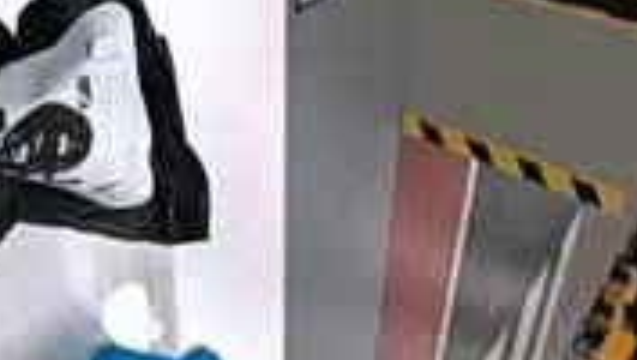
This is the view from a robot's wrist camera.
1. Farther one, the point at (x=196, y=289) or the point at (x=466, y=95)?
the point at (x=466, y=95)
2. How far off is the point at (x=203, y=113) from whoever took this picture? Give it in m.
about 0.53 m
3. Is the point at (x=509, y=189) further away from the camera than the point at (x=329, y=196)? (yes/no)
yes
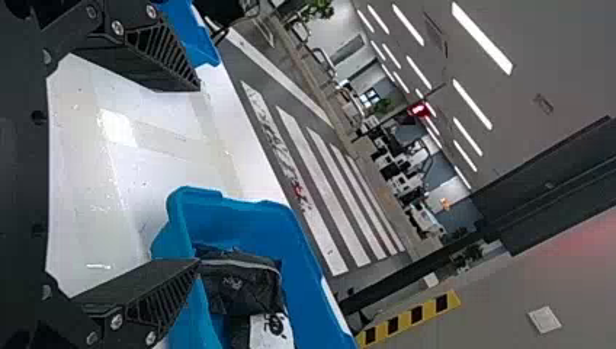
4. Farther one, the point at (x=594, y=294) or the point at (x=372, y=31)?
the point at (x=372, y=31)
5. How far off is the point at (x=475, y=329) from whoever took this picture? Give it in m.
about 2.01 m
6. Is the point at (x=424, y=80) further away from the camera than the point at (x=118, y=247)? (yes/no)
yes
